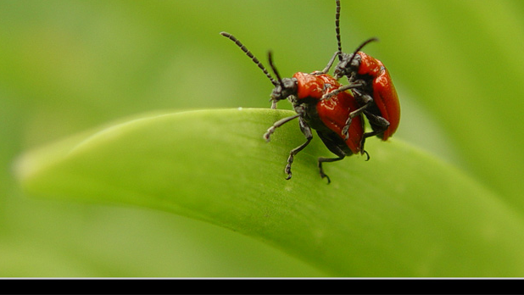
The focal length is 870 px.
Quick question, how long is the red beetle seen at [315, 110]? Report lengths in inches.
-> 0.5 inches.
